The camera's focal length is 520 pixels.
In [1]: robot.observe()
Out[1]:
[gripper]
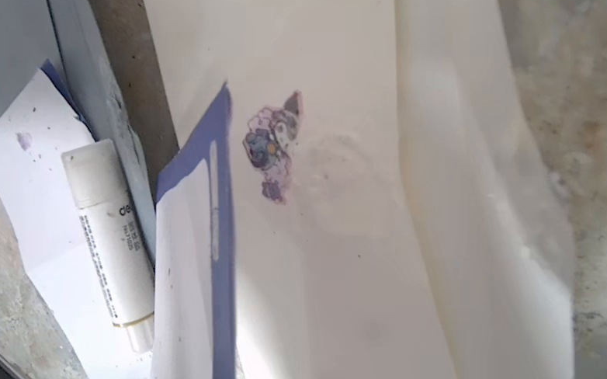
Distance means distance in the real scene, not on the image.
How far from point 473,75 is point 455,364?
About 86 mm.
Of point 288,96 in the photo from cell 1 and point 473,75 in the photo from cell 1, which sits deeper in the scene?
Point 288,96 in the photo from cell 1.
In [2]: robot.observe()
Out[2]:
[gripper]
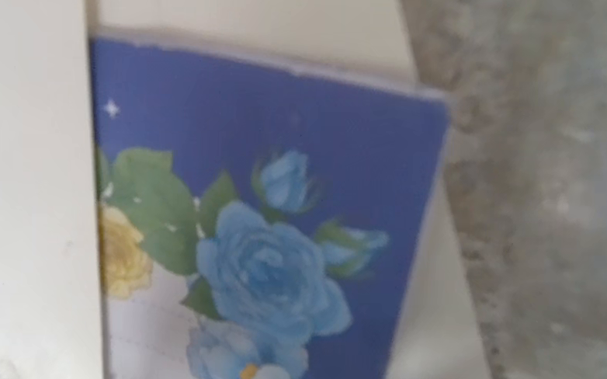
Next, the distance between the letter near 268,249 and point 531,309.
About 37 mm.
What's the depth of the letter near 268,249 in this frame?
About 71 mm.
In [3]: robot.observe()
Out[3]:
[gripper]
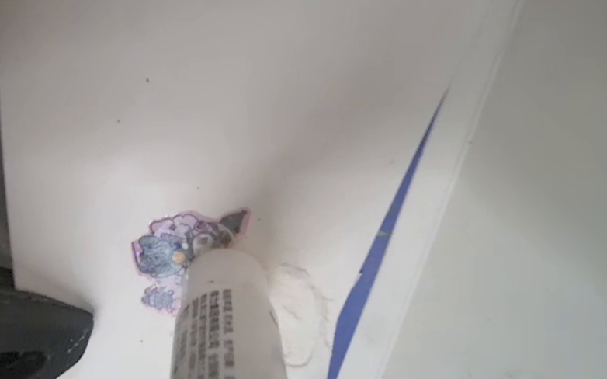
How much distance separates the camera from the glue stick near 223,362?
About 94 mm.
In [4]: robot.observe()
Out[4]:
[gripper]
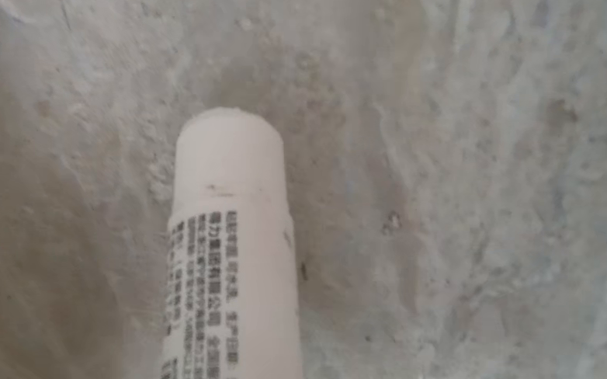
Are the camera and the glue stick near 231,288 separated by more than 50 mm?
Yes.
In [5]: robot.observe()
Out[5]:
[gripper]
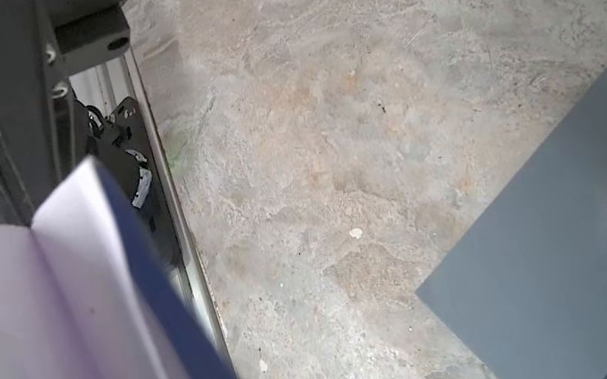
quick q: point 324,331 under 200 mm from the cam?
No.
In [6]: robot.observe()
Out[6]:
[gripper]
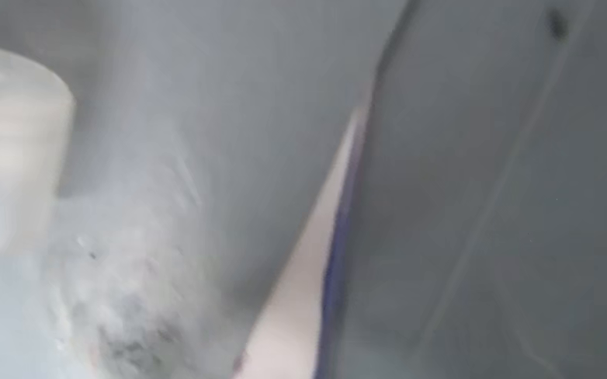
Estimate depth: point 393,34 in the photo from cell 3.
About 121 mm.
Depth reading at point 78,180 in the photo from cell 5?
About 79 mm.
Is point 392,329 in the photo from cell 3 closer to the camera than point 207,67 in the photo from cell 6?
No.
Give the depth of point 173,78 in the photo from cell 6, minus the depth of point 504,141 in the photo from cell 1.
-61 mm.
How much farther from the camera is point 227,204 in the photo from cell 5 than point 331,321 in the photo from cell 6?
340 mm.
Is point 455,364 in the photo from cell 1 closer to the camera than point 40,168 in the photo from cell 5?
No.
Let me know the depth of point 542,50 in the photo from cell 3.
About 127 mm.
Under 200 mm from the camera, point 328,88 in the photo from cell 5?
No.
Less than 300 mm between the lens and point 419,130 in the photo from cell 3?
Yes.
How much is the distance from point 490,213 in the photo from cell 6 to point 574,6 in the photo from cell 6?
About 27 mm.
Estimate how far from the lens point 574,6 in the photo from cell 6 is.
About 72 mm.
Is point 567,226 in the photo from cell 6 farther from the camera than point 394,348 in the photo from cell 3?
No.
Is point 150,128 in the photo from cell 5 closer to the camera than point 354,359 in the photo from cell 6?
No.
